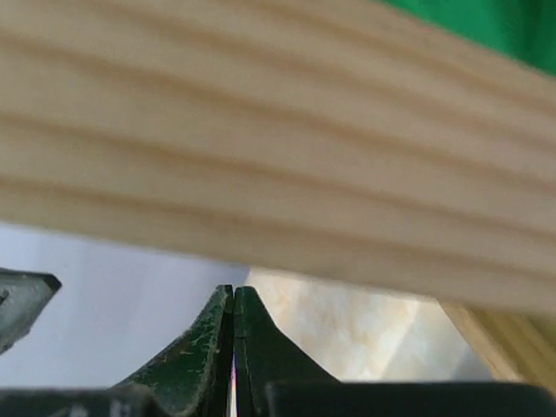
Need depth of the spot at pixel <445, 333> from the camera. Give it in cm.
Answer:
about 36.0 centimeters
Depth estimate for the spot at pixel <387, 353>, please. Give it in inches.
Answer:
about 16.2 inches
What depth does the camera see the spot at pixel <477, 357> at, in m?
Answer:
about 0.331 meters
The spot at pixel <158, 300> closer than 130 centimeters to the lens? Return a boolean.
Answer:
true
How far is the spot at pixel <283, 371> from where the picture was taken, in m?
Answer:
about 0.080 meters
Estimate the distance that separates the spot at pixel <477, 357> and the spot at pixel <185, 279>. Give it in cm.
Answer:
about 51.9 centimeters
